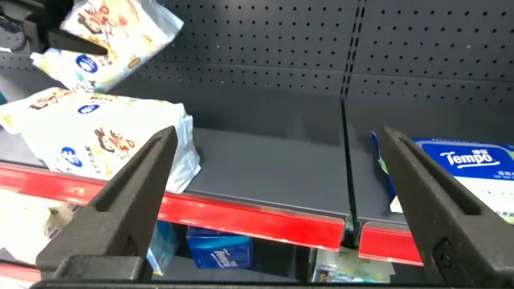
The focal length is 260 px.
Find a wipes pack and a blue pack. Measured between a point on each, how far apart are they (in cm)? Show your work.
Wipes pack: at (84, 129), depth ≈ 29.9 cm
Blue pack: at (220, 249), depth ≈ 58.4 cm
Offset in the image plane ≈ 27.7 cm
Depth offset = 58.4 - 29.9 = 28.5 cm
Straight-line distance = sqrt(offset in the image plane^2 + depth offset^2) = sqrt(27.7^2 + 28.5^2) = 39.7 cm
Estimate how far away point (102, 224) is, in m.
0.07
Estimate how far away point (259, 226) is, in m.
0.33
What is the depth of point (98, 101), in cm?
32.0
